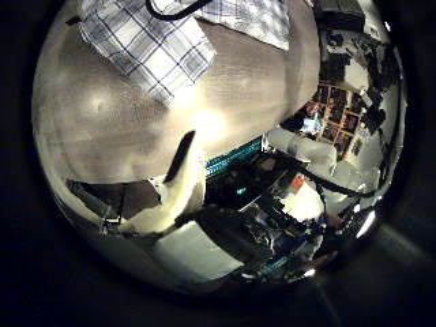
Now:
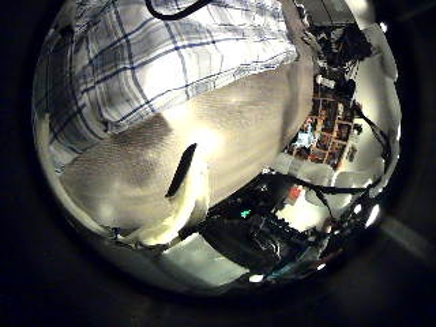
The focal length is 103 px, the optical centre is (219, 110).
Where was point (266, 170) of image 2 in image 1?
[266, 147]
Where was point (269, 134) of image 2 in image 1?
[260, 96]
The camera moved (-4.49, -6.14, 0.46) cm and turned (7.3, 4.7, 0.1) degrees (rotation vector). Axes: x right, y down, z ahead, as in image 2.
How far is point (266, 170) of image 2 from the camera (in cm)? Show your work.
Same point in image 1: (266, 147)
Lens distortion: too large to triangulate
Estimated depth ≈ 44.8 cm
